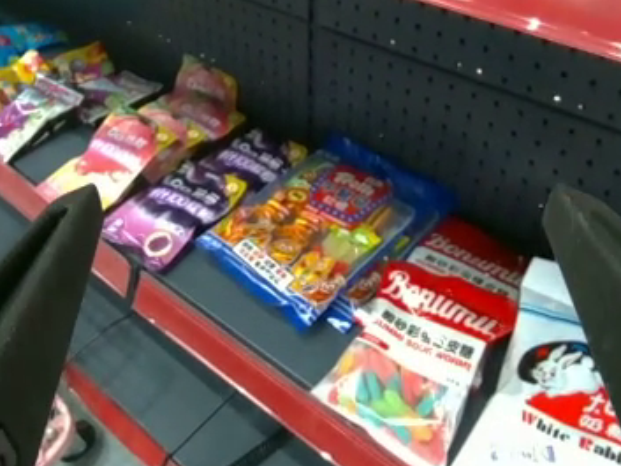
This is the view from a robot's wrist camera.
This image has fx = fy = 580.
The image puts the surface at (359, 385) at a depth of 49.4 centimeters.
Comparing how far the surface at (530, 278) and the surface at (25, 125) are from the camera, the nearer is the surface at (530, 278).
In the comparison between the surface at (240, 23) and the surface at (502, 116), the closer to the camera is the surface at (502, 116).
The estimated depth of the surface at (345, 438) from the camera is 48.5 centimeters.
